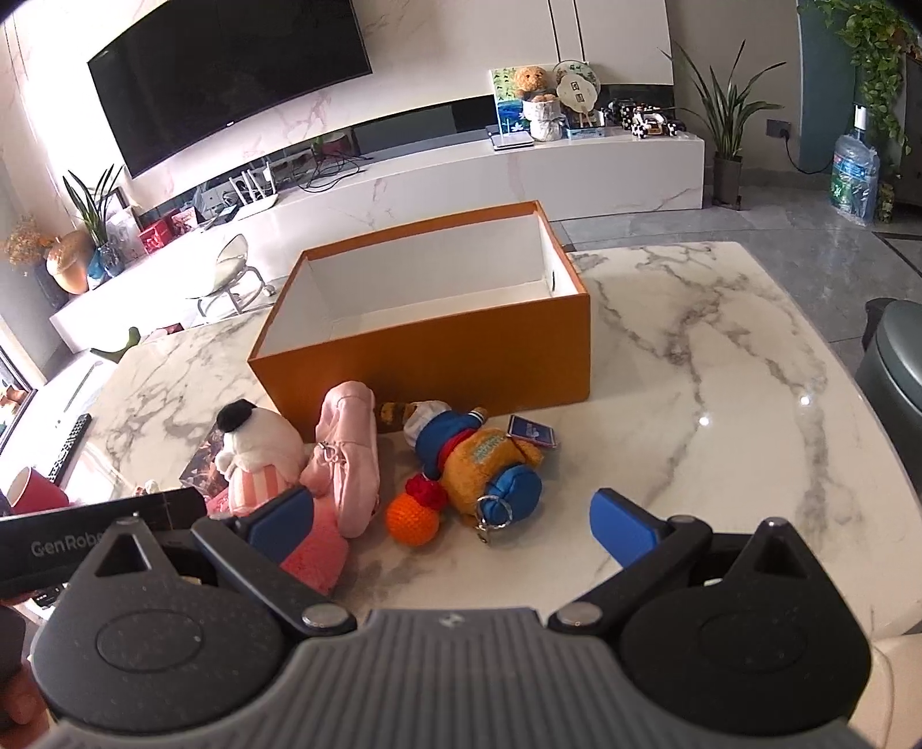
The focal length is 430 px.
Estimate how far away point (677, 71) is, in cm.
124.3
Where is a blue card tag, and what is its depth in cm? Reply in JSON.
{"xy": [526, 430], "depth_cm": 34.2}
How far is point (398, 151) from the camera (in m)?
1.571
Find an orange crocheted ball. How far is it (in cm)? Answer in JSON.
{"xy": [411, 524], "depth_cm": 30.5}
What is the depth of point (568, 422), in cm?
38.1
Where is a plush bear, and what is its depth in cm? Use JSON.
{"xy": [533, 84], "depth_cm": 125.6}
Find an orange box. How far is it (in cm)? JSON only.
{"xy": [344, 321], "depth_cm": 56.3}
